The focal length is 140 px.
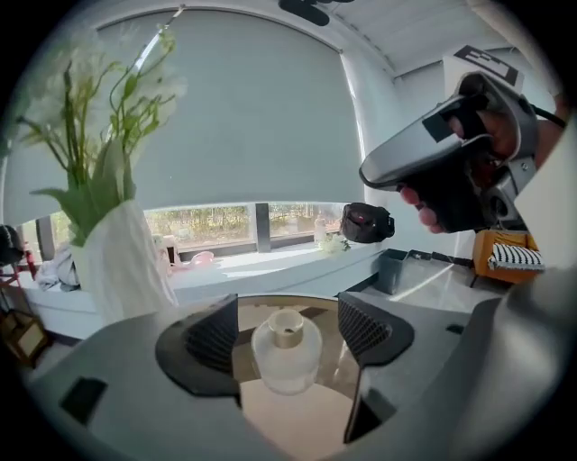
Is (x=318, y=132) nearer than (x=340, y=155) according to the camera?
Yes

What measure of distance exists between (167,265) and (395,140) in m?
0.733

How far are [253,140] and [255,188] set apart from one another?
0.279 m

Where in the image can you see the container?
(287,352)

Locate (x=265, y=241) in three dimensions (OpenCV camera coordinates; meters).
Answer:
(-0.142, 0.074, 0.791)

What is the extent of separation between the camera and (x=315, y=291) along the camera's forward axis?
28.01 inches

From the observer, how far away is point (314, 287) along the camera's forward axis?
69.9 cm

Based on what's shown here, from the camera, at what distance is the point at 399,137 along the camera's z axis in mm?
70

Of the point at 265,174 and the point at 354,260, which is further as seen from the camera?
the point at 354,260

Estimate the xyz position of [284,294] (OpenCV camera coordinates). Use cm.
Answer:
(-1.1, 14.7, 28.5)

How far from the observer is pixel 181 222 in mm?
726

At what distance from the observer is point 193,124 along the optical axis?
502 mm

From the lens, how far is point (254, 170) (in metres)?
0.685

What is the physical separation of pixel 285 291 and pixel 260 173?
24.51 inches

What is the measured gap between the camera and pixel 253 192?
69.6 centimetres

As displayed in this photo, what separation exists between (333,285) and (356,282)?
258mm

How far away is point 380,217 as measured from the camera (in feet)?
2.592
